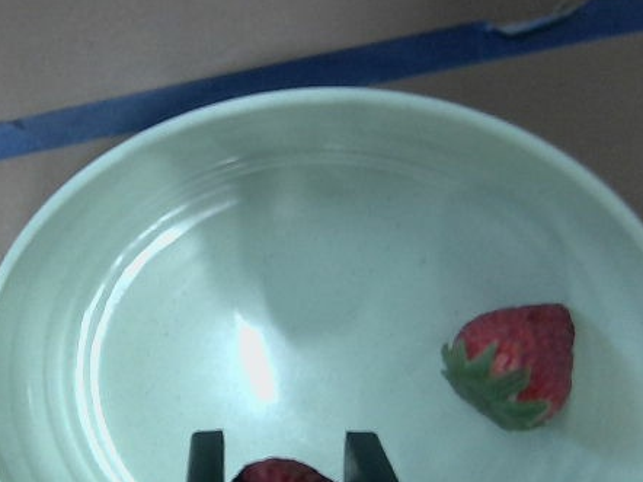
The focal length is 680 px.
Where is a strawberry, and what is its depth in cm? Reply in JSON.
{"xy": [509, 357], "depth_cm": 16.8}
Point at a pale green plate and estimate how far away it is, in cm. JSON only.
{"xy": [261, 273], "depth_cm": 18.8}
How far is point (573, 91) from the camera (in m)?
0.166
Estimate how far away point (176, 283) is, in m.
0.191
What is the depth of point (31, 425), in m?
0.207
